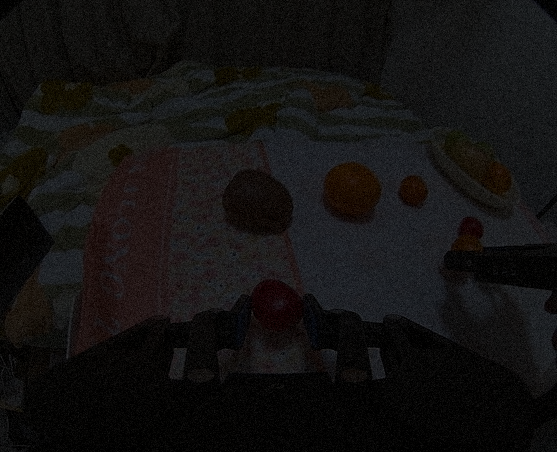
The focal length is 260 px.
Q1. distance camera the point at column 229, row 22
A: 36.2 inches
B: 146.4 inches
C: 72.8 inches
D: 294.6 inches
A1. A

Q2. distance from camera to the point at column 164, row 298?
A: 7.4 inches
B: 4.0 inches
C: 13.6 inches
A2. A

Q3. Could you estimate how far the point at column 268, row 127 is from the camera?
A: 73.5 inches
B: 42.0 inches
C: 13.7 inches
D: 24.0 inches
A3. D

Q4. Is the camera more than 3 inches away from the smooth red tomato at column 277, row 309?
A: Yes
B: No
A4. A

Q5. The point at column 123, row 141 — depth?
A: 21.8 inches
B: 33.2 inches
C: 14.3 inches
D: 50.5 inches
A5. A

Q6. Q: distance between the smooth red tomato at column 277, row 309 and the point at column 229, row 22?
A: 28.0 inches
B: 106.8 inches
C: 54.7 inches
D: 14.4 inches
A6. C

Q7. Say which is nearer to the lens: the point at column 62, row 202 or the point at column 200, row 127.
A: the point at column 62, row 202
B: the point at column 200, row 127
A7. A

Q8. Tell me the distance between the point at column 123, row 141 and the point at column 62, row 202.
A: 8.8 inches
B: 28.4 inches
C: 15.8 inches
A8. A

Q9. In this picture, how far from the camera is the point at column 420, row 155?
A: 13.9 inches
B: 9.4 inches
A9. A

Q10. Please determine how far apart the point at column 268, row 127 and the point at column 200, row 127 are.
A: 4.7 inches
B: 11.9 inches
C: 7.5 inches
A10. C

